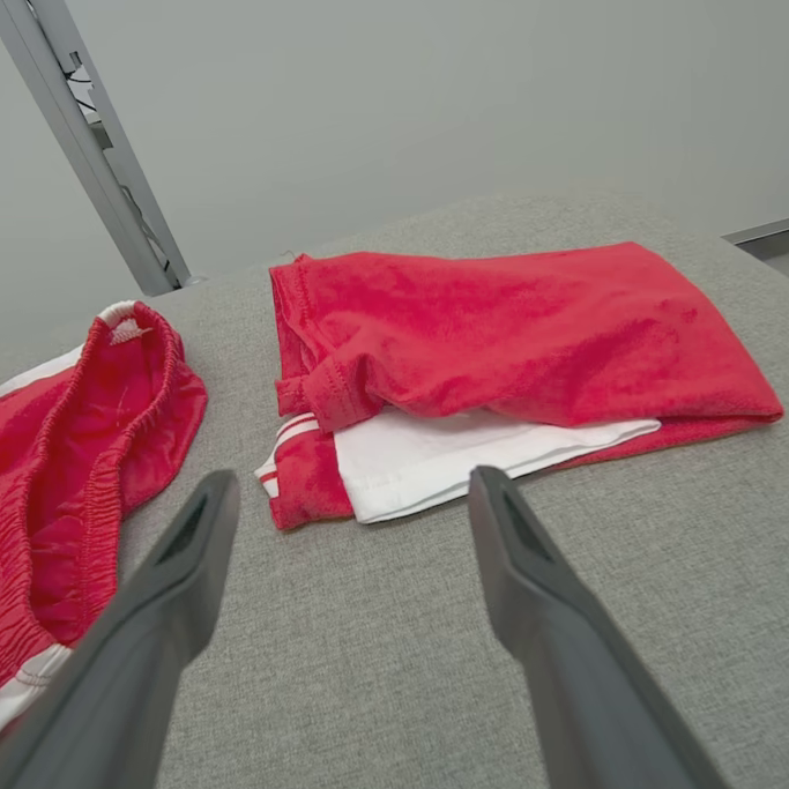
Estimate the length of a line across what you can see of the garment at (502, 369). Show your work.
Physical size ≈ 20.2 cm
Edges: (278, 395), (739, 342)
Size in the image = √((739 − 278)² + (395 − 342)²) = 464 px
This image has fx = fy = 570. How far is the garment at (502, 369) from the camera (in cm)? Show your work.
Depth = focal length × physical size ÷ size in the image = 570 × 20.2 ÷ 464 = 24.8 cm
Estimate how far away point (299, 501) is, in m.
0.226
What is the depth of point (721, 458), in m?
0.225
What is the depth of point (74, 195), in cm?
64.2
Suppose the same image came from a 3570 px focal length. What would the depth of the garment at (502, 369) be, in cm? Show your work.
Depth = focal length × physical size ÷ size in the image = 3570 × 20.2 ÷ 464 = 155.4 cm
